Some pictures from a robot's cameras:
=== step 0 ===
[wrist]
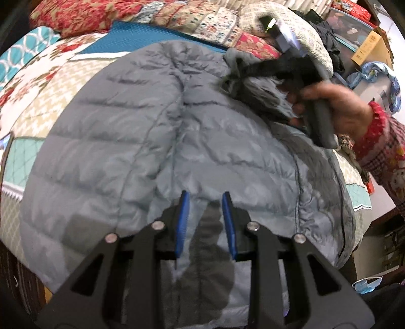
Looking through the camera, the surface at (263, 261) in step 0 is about 5.2 centimetres away.
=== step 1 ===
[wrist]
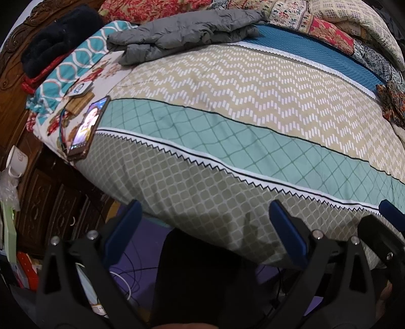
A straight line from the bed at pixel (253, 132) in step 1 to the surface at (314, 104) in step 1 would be 16.4 centimetres long.
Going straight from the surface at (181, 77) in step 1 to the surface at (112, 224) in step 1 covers 28.7 centimetres.
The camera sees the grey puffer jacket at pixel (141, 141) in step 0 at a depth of 14.1 centimetres.
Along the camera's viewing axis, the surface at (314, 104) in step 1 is 24.1 centimetres out.
